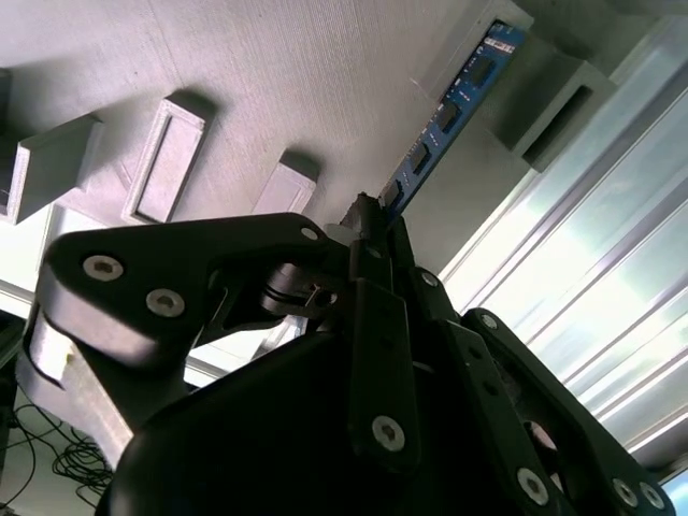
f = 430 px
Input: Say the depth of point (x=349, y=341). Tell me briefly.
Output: Point (x=349, y=341) lies at roughly 8.2 centimetres from the camera.
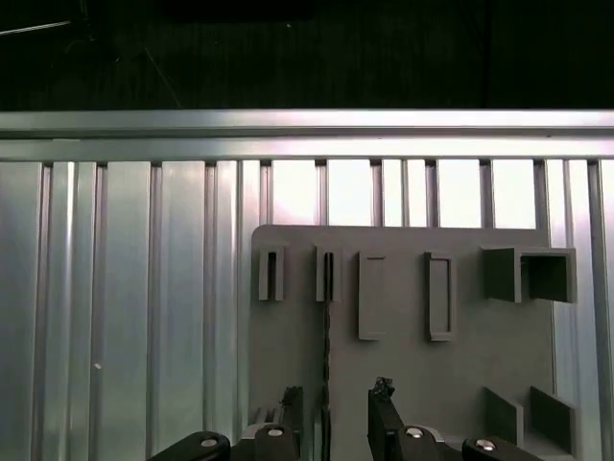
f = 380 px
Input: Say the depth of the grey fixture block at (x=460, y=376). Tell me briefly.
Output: The grey fixture block at (x=460, y=376) lies at roughly 25.8 centimetres from the camera.
